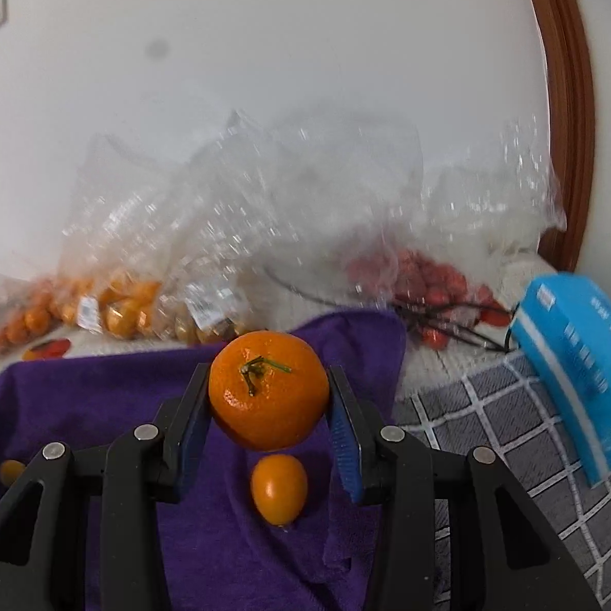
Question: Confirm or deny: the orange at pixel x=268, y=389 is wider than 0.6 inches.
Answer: yes

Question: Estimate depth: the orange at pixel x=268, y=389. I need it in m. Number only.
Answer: 0.092

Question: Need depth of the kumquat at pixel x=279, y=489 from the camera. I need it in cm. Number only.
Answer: 14.2

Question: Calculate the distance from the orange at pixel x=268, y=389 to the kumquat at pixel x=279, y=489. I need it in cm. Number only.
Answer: 8.9

